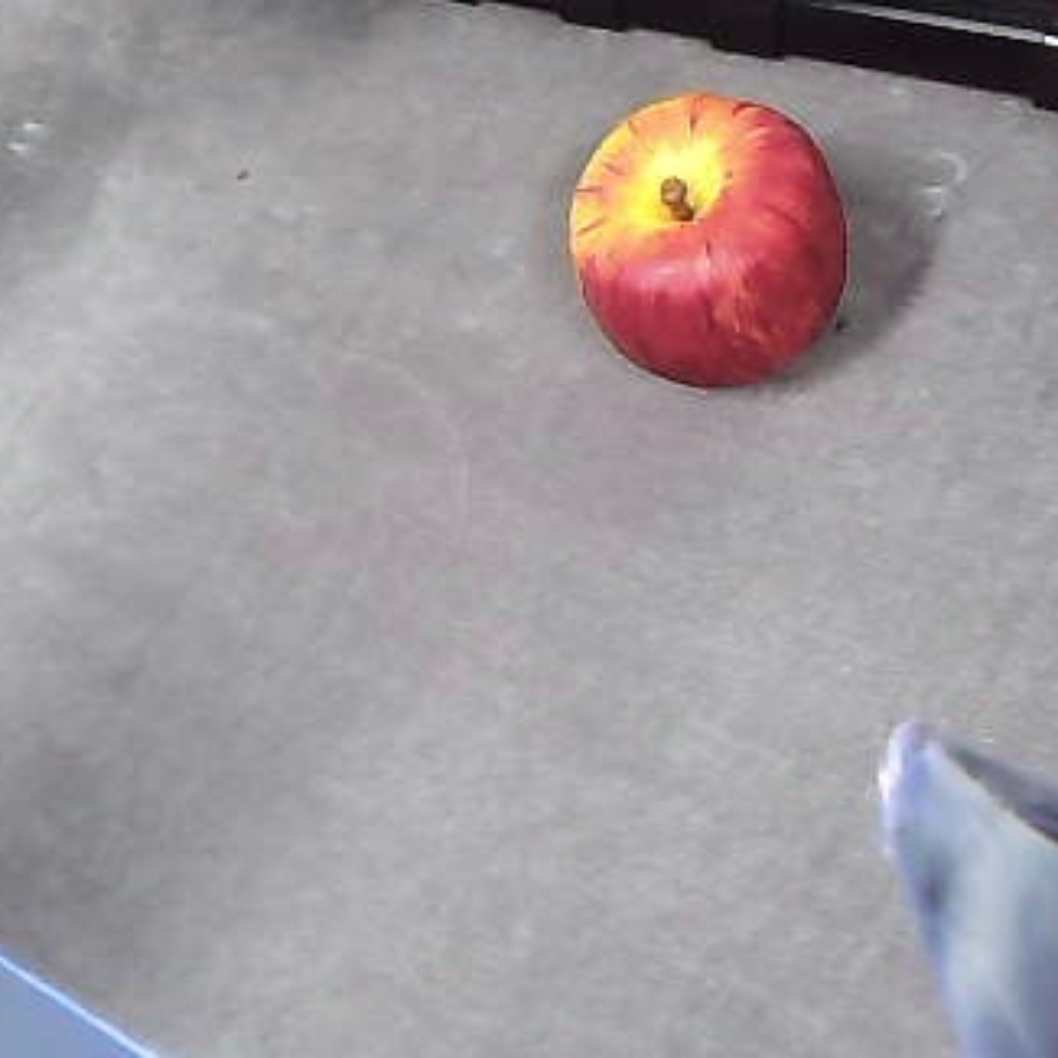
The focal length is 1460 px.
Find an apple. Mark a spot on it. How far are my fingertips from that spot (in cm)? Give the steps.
Where the fingertips would meet: at (392, 766), depth ≈ 13.4 cm
Apple: at (704, 209), depth ≈ 36.3 cm
Ahead = object depth - fingertip depth = 36.3 - 13.4 = 22.9 cm
Right of the fingertips ≈ 7.7 cm
Down from the fingertips ≈ -9.4 cm
Total distance = √(ahead² + right² + down²) = √(22.9² + 7.7² + (-9.4)²) = 25.9 cm
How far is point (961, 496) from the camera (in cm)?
37.0
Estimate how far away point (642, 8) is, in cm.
46.9
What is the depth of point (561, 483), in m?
0.411
